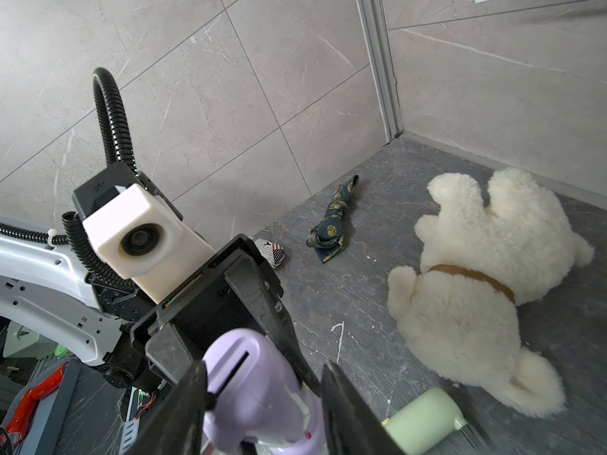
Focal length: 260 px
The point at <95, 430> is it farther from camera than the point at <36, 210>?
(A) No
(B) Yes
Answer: A
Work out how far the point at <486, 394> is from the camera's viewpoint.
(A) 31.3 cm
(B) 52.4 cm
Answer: A
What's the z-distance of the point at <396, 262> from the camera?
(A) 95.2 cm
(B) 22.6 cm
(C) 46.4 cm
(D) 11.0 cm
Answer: C
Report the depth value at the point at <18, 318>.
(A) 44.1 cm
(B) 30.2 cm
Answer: B
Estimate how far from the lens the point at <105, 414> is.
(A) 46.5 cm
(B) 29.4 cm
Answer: A
